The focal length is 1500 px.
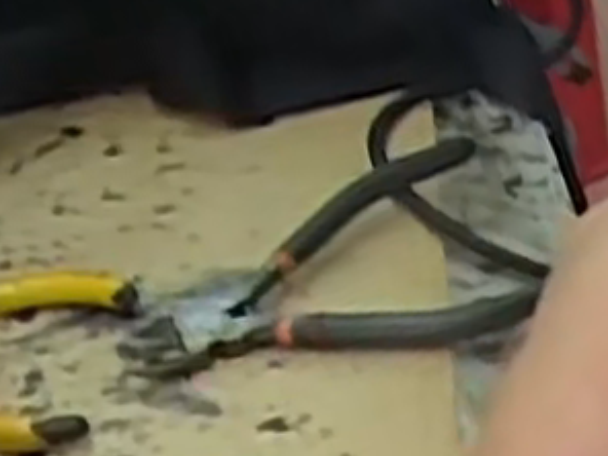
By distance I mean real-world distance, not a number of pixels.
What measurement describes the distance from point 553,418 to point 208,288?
0.322m

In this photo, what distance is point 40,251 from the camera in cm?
49.1

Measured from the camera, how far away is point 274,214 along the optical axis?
0.505m

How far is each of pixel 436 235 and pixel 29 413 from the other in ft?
0.448

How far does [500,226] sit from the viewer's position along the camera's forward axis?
1.583ft

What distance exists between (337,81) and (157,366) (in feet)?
0.528

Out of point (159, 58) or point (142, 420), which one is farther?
point (159, 58)

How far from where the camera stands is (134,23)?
0.534m

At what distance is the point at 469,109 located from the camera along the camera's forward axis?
53.0 cm

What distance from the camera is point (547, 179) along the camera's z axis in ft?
1.627

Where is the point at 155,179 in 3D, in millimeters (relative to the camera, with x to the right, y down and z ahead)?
(-51, -17, 519)

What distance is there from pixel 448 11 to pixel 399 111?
4.2cm

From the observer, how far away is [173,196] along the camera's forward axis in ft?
1.676

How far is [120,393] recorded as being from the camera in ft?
1.421

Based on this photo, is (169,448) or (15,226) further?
(15,226)

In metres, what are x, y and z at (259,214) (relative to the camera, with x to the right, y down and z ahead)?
(-0.015, -0.005, 0.503)

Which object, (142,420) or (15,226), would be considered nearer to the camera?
(142,420)

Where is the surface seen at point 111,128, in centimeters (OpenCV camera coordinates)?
(-6.9, -3.6, 54.5)

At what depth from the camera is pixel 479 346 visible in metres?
0.432

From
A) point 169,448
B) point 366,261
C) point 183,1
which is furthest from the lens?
point 183,1

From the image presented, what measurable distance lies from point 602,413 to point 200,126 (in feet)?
1.332

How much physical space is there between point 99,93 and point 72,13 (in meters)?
0.034

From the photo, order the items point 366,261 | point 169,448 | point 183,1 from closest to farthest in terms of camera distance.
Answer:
point 169,448 → point 366,261 → point 183,1
